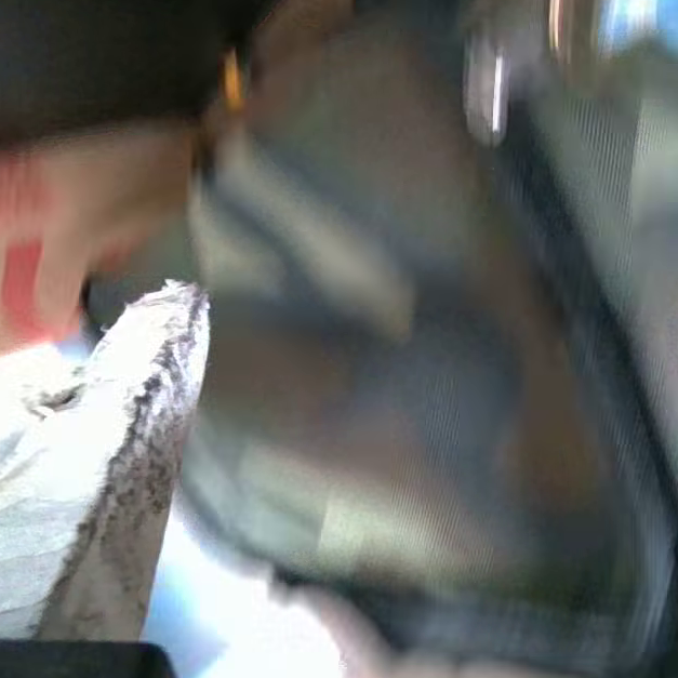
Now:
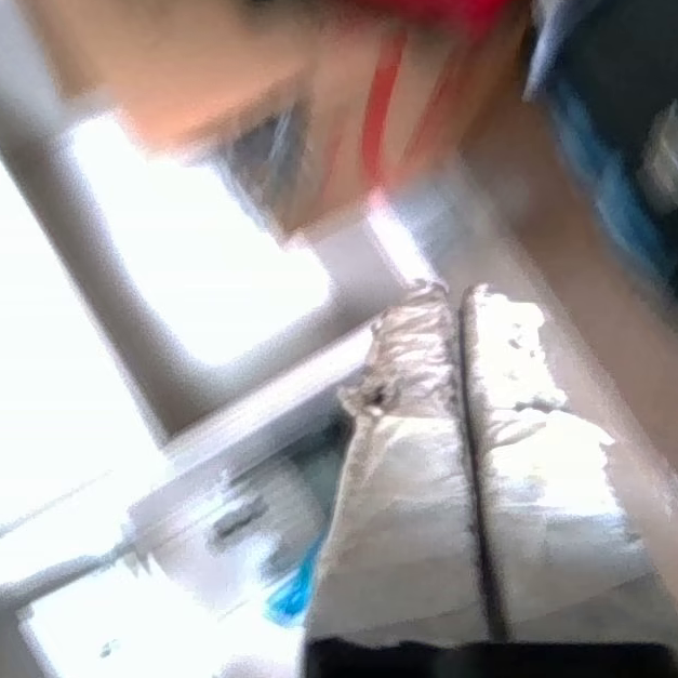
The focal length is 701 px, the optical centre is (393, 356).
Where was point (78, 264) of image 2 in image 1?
out of view
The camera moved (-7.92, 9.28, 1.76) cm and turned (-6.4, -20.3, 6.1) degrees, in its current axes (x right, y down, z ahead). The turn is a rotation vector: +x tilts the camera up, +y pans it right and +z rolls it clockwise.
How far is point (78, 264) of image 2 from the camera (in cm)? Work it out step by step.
Same point in image 1: out of view, so can't triangulate
Estimated depth ≈ 91.3 cm
